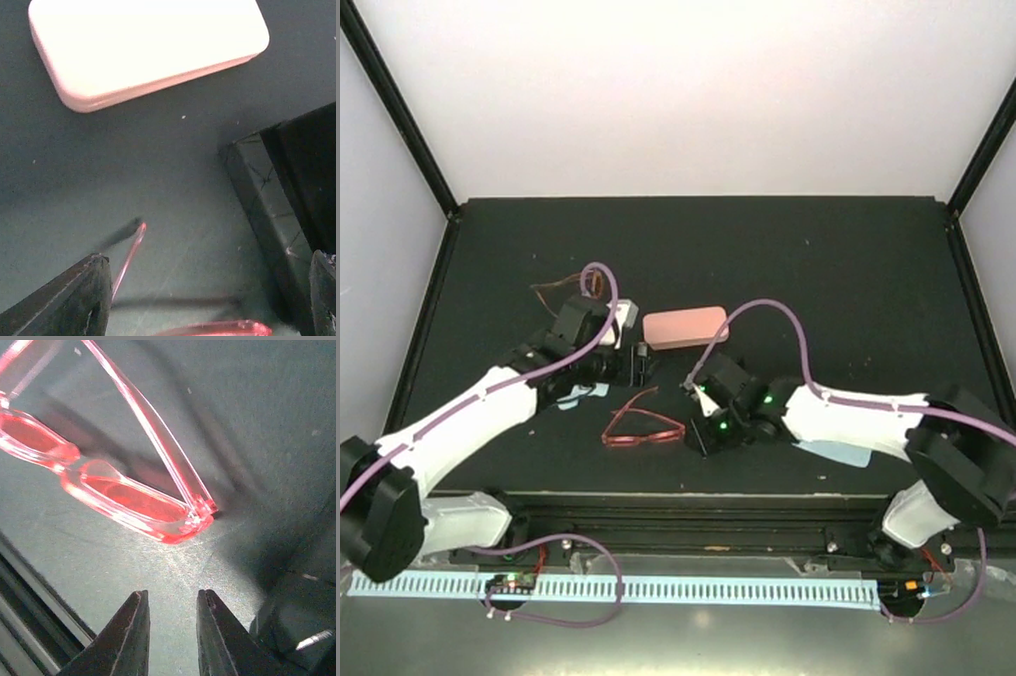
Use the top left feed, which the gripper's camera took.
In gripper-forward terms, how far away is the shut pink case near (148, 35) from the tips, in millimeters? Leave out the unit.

148

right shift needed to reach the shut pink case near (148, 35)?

no

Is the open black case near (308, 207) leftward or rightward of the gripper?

right

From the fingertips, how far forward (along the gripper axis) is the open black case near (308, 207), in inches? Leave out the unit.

5.2

